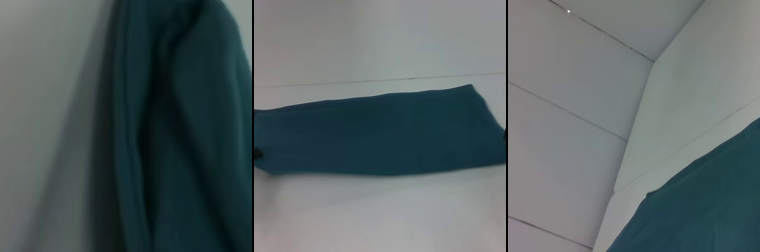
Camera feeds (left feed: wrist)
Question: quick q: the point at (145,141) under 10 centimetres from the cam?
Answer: No.

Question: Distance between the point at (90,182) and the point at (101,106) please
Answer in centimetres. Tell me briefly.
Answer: The point at (101,106) lies at a distance from the point at (90,182) of about 2.5 centimetres.

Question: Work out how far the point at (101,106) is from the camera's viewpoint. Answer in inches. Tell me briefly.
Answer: The range from the camera to the point at (101,106) is 9.6 inches.

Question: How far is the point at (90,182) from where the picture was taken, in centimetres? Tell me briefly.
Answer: The point at (90,182) has a depth from the camera of 23.3 centimetres.

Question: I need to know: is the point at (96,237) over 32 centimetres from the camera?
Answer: No.

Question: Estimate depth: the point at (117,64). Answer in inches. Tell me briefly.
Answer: The point at (117,64) is at a depth of 9.9 inches.

